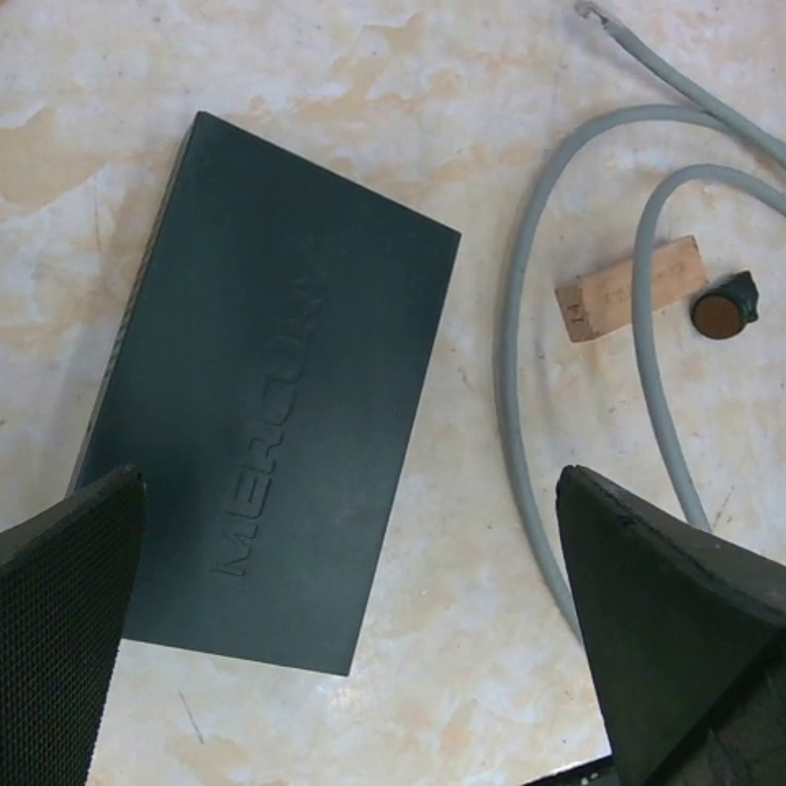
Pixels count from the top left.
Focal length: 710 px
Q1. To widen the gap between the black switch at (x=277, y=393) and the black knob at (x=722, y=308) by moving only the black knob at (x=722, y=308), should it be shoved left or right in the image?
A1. right

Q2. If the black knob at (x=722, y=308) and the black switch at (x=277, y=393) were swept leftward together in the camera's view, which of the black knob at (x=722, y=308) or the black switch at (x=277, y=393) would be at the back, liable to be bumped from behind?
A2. the black knob

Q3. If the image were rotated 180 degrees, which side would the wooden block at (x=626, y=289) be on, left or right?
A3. left

